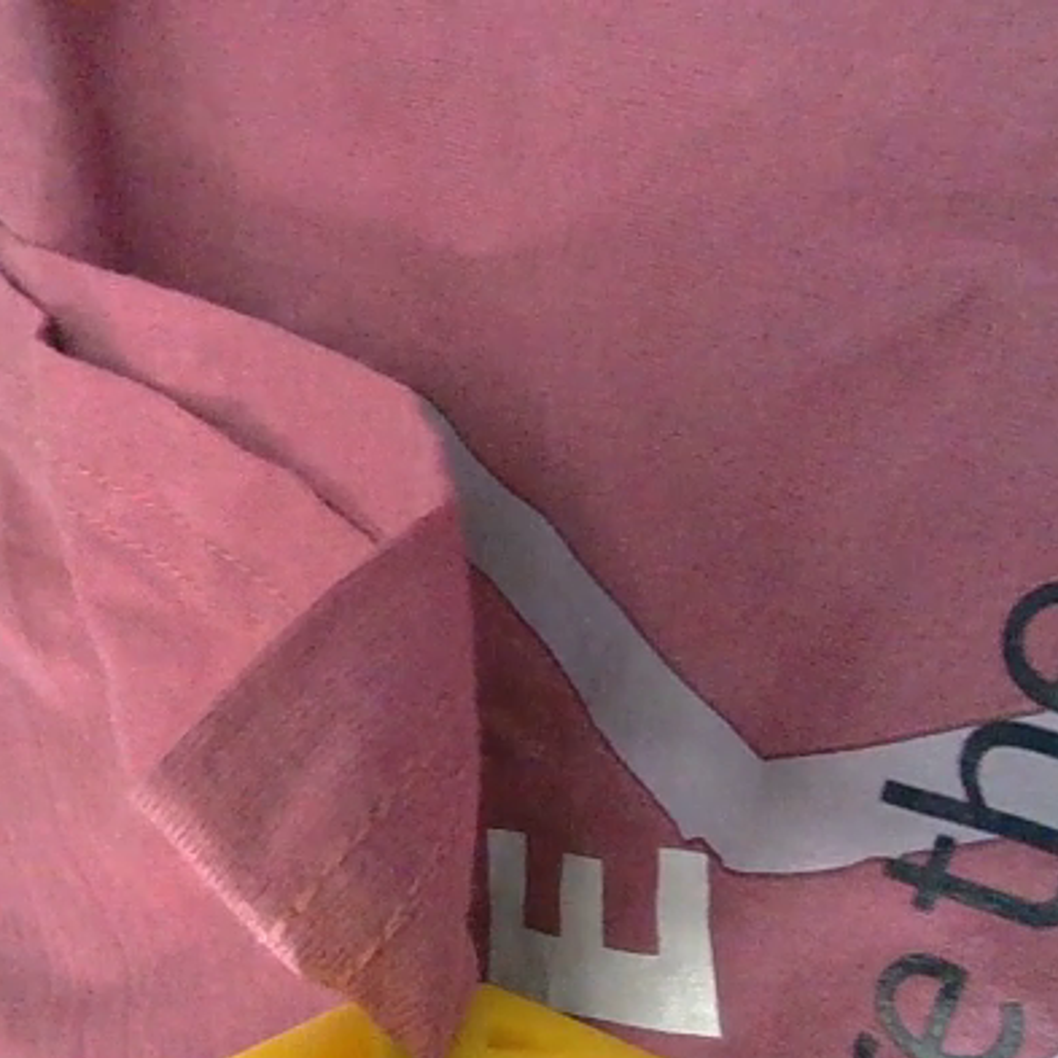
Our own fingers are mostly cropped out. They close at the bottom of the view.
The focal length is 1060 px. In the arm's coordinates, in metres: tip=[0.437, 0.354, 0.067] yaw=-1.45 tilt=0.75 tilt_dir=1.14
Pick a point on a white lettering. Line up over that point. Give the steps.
White lettering: pixel (650, 992)
Spot straight below the gripper: (646, 913)
Error right in the picture: about 0.001 m
Error up in the picture: about -0.010 m
Picture right, in the arm's axes = (cos(yaw), sin(yaw)) = (cos(-1.45), sin(-1.45)) = (0.121, -0.993)
Picture up, in the arm's axes = (-sin(yaw), cos(yaw)) = (0.993, 0.121)
Move = error right * picture right + error up * picture up = 0.001 * (0.121, -0.993) + (-0.010) * (0.993, 0.121) = (-0.010, -0.002) m
Target = tip + move = (0.437, 0.354) + (-0.010, -0.002) = (0.427, 0.352) m
Distance to move = sqrt((-0.010)^2 + (-0.002)^2) = 0.010 m
Lined up before the move (within 0.02 m)? 0.010 < 0.02, so yes
